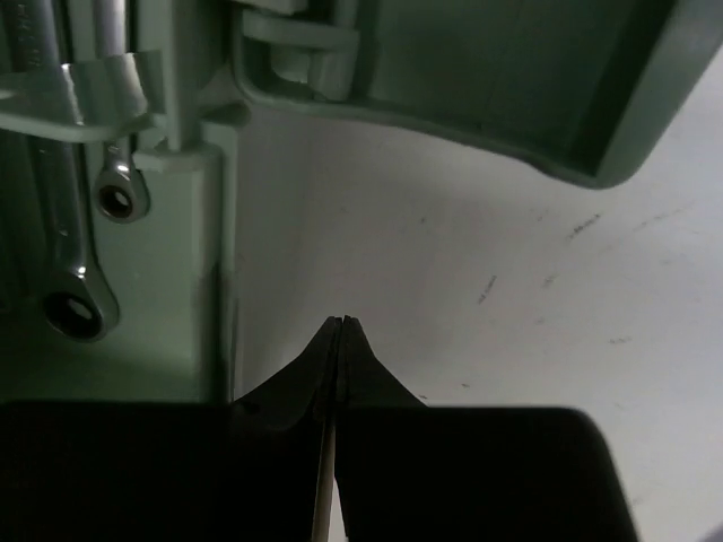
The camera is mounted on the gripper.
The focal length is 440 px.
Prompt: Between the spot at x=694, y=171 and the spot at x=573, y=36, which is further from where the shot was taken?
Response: the spot at x=694, y=171

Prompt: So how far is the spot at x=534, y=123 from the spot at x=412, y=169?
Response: 4.4 centimeters

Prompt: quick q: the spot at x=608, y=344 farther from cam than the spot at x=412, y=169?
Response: yes

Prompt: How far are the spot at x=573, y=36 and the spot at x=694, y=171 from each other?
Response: 6.8 centimeters

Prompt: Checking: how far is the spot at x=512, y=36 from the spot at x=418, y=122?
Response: 3.7 centimeters

